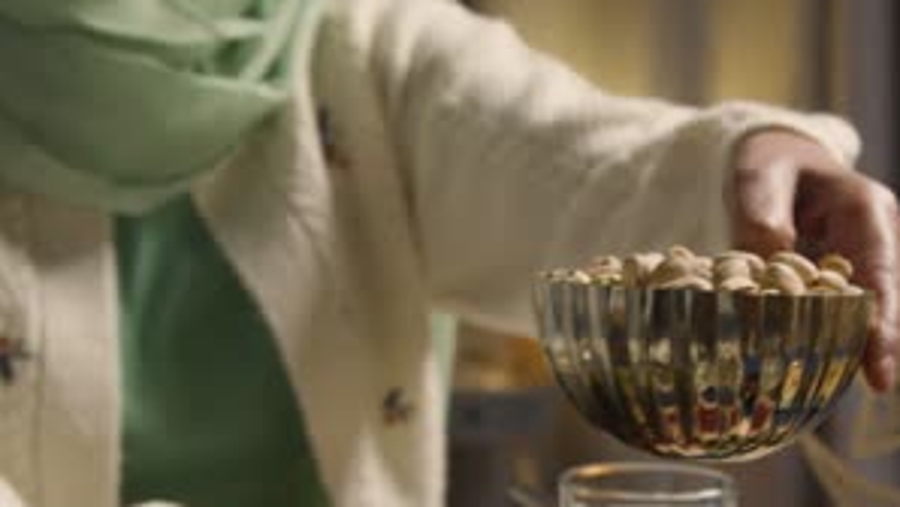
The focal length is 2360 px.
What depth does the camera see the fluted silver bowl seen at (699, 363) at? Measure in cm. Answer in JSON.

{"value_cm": 90.3}

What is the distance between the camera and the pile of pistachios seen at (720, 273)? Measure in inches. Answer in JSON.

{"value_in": 36.4}

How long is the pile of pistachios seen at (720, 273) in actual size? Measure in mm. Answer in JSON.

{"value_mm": 119}

